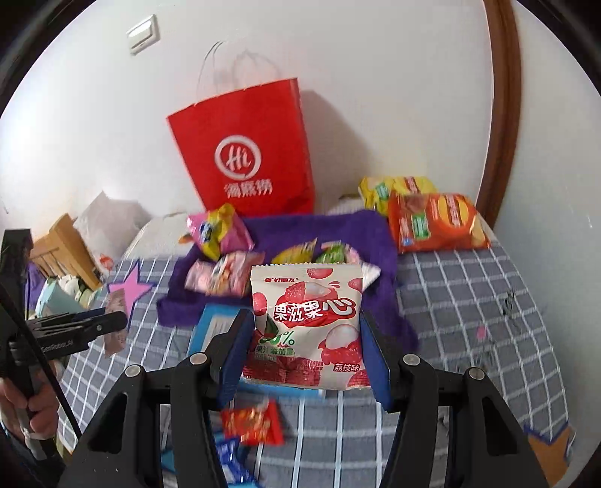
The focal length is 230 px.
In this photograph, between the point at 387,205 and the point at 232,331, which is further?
the point at 387,205

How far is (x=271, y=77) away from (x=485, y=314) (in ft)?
1.826

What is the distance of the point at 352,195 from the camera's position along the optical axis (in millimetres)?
514

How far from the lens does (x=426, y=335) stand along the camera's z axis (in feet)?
0.834

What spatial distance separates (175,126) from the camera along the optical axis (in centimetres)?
31.4

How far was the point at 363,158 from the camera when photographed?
0.474 metres

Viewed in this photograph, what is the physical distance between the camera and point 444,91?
13.17 inches

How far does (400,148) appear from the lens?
447 mm

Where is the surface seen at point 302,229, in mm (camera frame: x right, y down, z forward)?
(-5, -47, 414)

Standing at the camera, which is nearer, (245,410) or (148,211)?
(245,410)

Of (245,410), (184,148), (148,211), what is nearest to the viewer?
(245,410)

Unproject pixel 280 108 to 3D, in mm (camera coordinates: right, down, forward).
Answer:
(-37, -224, 300)

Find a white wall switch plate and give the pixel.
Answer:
(142,35)

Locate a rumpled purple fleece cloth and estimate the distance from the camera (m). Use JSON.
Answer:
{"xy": [285, 233], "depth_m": 0.420}

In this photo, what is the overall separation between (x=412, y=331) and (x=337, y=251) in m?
0.153

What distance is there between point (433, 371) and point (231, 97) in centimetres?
39.6

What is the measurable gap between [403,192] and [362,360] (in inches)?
15.17

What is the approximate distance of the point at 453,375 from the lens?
0.066 m

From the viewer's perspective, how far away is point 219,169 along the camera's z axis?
15.03 inches
